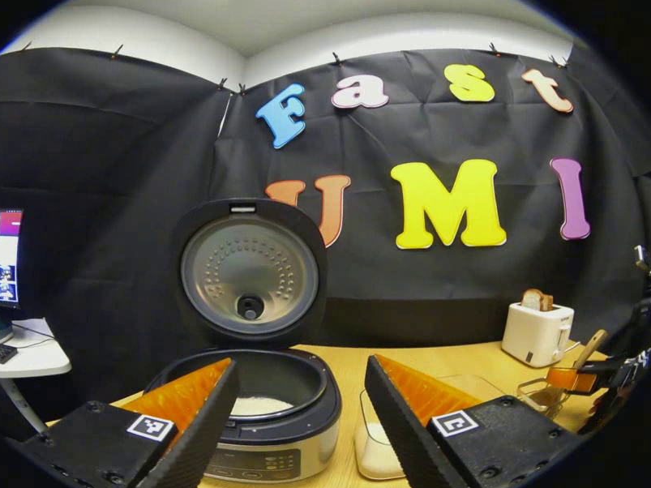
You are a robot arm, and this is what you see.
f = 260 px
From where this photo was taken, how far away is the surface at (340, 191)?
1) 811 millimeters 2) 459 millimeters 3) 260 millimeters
1

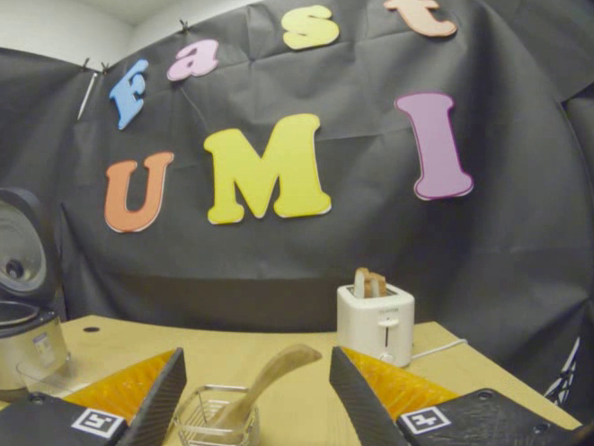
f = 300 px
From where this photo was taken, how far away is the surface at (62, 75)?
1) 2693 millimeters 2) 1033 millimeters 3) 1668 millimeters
2

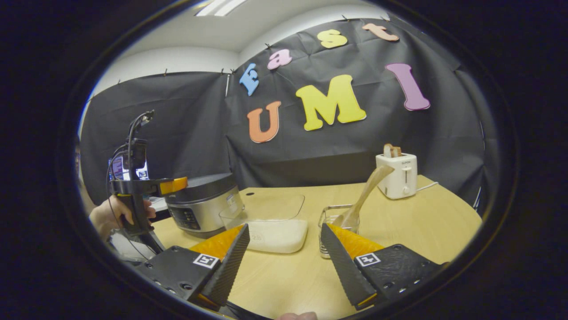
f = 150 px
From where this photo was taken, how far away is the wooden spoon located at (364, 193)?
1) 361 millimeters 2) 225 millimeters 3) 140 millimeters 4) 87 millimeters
2

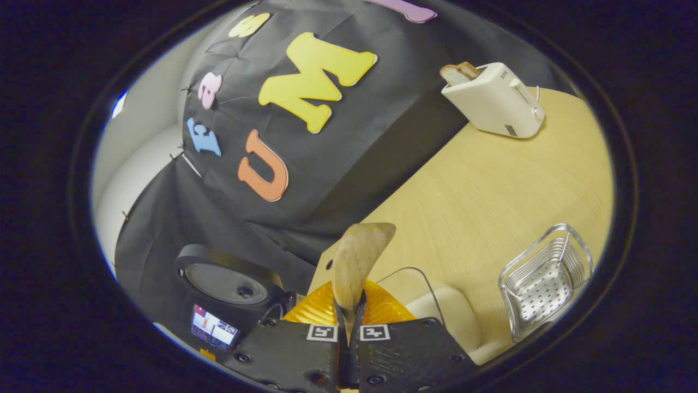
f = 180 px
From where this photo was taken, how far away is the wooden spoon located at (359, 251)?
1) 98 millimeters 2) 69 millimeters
1

